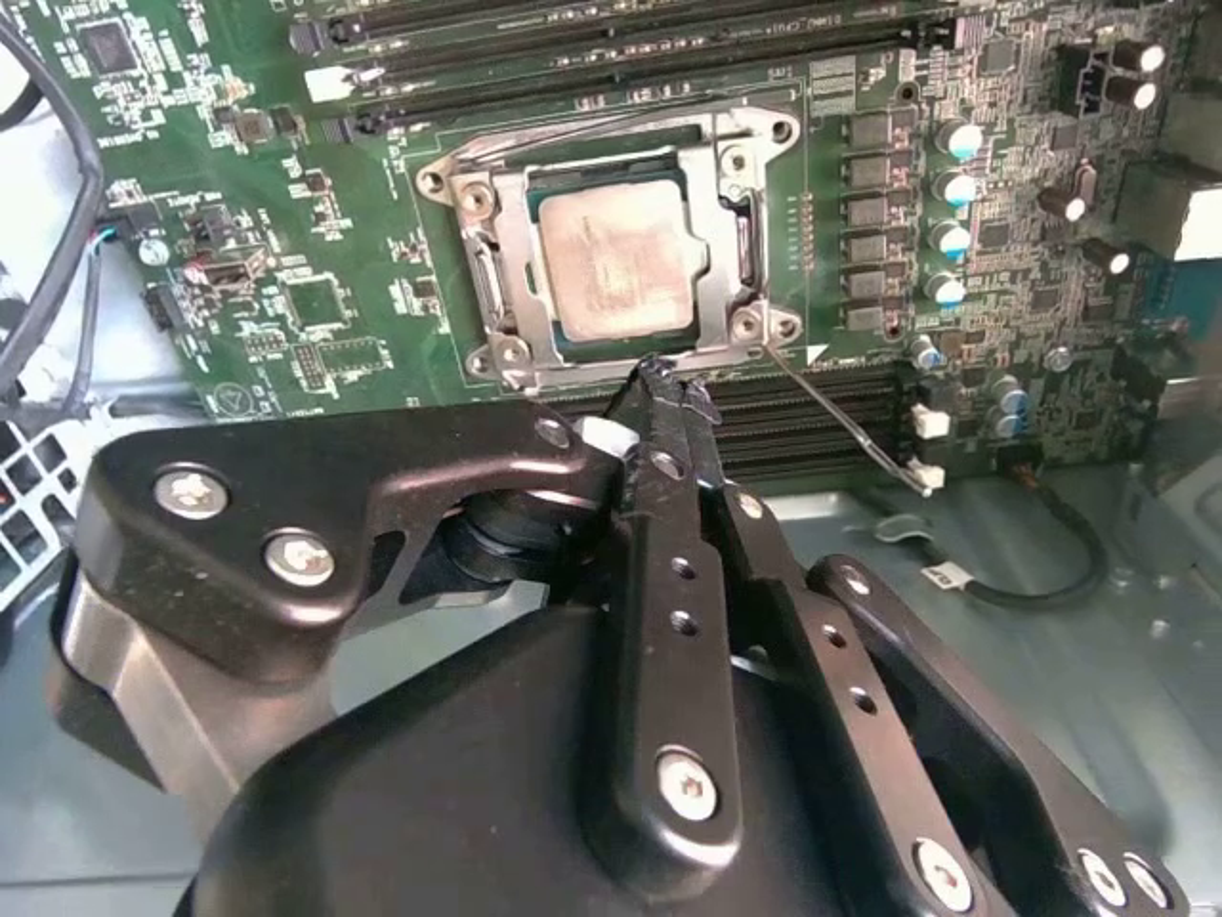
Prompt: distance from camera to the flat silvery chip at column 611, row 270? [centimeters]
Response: around 21.0 cm

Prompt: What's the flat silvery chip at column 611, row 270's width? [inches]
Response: around 1.7 in

